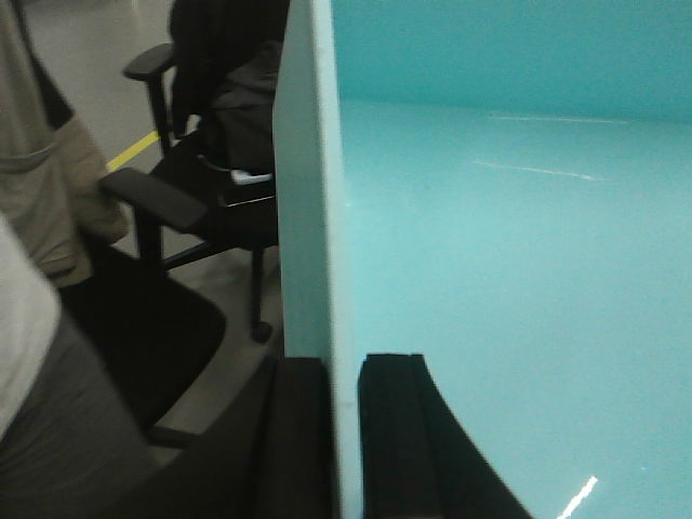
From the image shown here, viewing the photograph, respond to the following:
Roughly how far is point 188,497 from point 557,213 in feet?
0.68

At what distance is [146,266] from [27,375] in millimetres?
575

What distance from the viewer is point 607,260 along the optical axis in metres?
0.23

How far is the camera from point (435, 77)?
23.4 cm

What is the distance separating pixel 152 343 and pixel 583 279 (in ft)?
2.93

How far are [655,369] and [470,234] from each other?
0.310 feet

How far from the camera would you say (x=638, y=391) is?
222 mm

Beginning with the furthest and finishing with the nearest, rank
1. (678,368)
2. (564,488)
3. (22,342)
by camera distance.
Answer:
(22,342) → (678,368) → (564,488)

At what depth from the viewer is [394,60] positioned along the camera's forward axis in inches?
9.10

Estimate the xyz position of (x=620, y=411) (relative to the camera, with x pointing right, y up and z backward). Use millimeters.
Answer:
(116, -70, -217)

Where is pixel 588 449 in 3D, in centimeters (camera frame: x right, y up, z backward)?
(10.0, -8.3, -21.1)

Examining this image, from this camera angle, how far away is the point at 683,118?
0.855 feet

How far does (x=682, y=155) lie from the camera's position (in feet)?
0.86

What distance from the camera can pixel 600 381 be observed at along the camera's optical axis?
8.67 inches

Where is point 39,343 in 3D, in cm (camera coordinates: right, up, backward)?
(-30.5, -11.1, -56.7)

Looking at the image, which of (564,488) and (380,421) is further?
(564,488)

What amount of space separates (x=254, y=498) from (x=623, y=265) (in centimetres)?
20.8

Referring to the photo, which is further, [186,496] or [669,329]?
[669,329]

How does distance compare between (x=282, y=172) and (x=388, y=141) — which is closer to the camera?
(x=282, y=172)

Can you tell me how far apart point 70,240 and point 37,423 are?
1.517 ft

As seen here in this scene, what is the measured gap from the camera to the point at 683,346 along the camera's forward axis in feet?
0.75

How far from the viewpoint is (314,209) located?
0.417ft

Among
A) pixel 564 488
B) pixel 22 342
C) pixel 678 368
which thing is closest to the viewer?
pixel 564 488
